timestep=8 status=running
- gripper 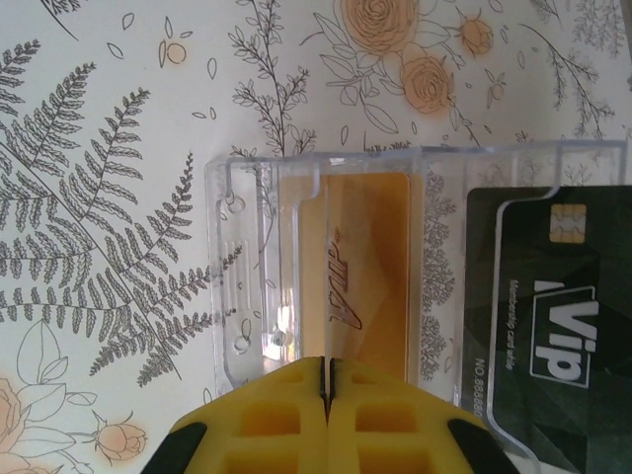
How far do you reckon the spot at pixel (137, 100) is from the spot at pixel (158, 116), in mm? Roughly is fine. 9
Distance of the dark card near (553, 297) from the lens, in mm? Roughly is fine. 108
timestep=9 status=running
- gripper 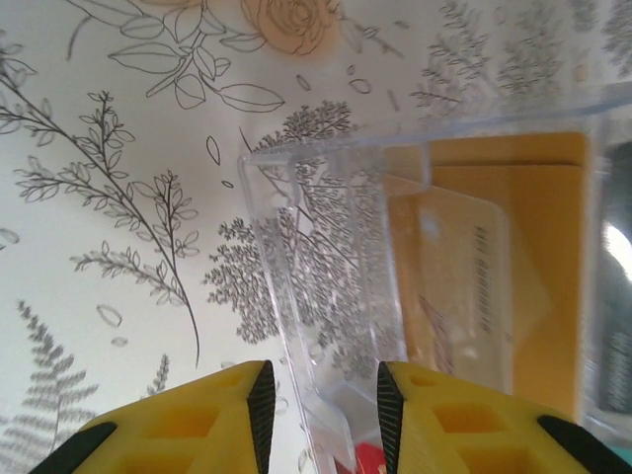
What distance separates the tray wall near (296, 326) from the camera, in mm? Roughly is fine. 147
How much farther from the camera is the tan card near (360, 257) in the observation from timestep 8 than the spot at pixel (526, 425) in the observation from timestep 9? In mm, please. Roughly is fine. 52
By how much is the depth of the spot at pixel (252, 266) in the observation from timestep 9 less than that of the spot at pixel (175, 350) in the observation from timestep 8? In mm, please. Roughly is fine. 30
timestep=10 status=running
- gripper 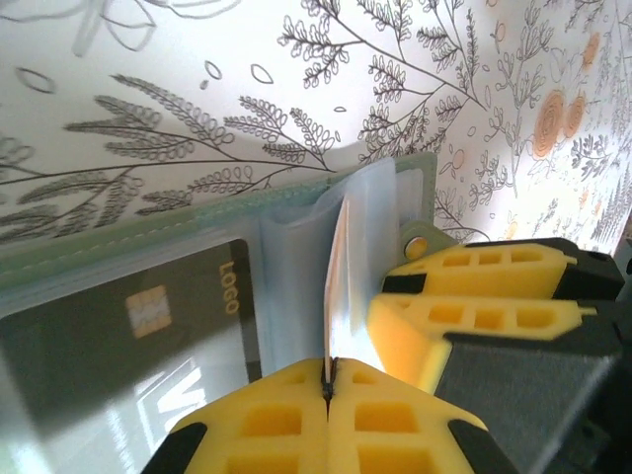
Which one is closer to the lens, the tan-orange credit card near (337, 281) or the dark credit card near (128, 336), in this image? dark credit card
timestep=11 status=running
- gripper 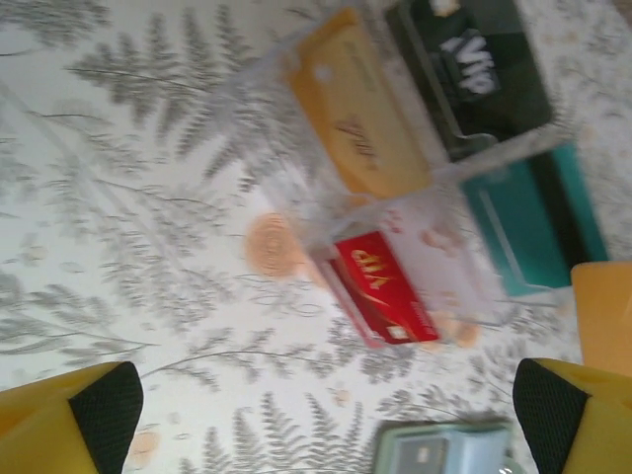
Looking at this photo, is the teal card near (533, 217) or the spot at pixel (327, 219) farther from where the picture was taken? spot at pixel (327, 219)
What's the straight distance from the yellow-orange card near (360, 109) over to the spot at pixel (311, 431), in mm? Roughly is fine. 205
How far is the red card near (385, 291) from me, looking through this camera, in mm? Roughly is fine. 238
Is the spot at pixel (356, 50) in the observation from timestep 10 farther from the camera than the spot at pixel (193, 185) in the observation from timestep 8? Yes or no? no
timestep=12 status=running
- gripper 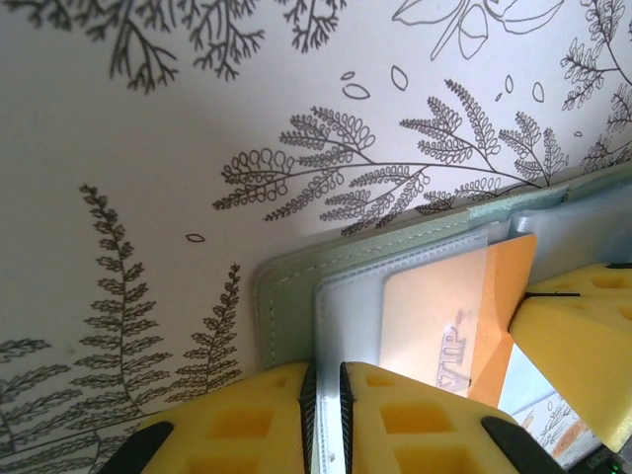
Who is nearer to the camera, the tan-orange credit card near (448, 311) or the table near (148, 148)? table
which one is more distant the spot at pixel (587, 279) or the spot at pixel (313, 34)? spot at pixel (587, 279)
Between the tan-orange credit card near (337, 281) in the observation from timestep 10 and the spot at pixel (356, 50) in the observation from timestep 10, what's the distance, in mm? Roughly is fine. 70
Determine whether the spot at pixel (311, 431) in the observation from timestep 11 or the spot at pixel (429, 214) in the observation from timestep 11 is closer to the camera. spot at pixel (429, 214) in the observation from timestep 11
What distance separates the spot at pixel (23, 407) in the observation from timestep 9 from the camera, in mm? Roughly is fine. 111
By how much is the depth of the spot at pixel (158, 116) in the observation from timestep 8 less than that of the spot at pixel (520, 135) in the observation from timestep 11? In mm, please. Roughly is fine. 43
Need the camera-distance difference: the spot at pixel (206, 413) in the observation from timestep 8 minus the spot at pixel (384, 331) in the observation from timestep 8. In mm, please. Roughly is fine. -48
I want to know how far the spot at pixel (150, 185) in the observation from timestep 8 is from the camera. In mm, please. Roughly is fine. 153
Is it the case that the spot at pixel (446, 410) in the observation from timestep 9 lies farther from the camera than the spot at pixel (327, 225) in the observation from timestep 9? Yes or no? no
